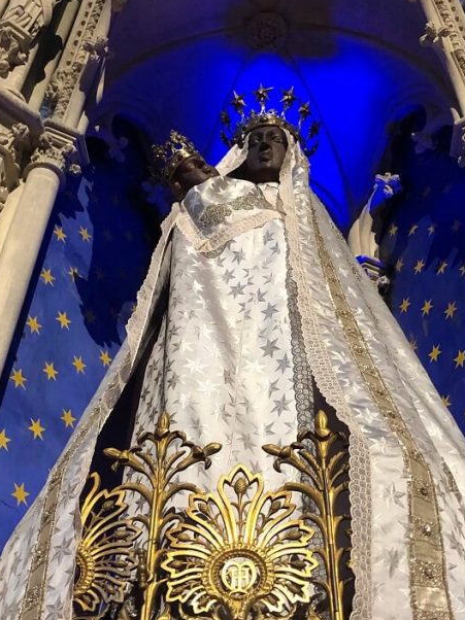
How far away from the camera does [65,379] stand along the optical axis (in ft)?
13.3

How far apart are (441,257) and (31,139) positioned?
2108mm

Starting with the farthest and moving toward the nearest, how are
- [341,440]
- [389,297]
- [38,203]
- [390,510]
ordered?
1. [389,297]
2. [38,203]
3. [341,440]
4. [390,510]

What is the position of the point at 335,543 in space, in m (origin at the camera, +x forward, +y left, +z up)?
(2.44, -0.28, -0.64)

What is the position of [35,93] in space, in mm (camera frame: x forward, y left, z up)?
(4515, 994, 1096)

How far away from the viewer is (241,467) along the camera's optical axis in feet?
8.43

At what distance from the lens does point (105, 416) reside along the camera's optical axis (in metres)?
3.03

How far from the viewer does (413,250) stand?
479 centimetres

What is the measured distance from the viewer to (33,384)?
151 inches

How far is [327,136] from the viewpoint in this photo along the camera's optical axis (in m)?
5.70

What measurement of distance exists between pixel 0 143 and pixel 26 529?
6.42ft

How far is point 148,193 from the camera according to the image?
5221 mm

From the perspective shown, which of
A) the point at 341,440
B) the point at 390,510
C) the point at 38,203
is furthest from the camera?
the point at 38,203

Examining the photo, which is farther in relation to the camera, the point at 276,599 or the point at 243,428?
the point at 243,428

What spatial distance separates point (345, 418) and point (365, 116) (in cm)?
334

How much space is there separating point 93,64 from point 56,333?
5.01ft

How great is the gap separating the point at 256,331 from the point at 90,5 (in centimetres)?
257

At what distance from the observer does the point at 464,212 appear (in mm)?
4560

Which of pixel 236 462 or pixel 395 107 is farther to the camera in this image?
pixel 395 107

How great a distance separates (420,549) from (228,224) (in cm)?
199

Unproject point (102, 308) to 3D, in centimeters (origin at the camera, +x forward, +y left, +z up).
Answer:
(453, 66, 1)

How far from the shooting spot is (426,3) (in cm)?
482

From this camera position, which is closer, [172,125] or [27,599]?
[27,599]
